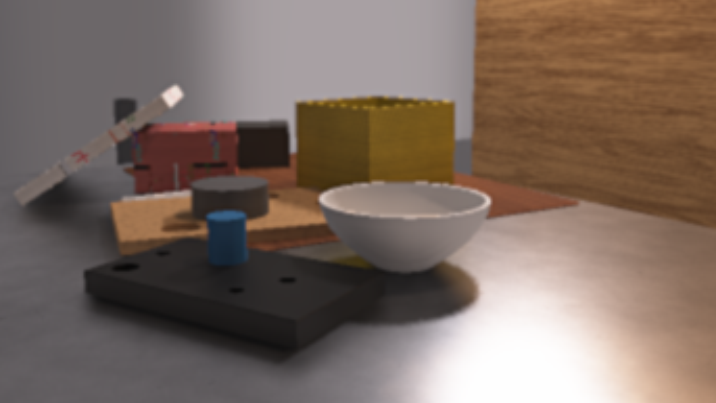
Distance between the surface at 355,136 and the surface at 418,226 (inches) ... 7.8
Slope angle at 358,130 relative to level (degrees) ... 90
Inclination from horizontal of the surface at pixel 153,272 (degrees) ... 0
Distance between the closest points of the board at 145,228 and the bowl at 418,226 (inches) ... 1.2
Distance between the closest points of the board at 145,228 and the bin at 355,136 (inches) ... 0.3
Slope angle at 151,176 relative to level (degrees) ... 90
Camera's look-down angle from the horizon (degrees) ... 12
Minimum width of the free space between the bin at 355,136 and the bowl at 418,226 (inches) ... 3.6
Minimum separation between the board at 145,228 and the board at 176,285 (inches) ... 0.5
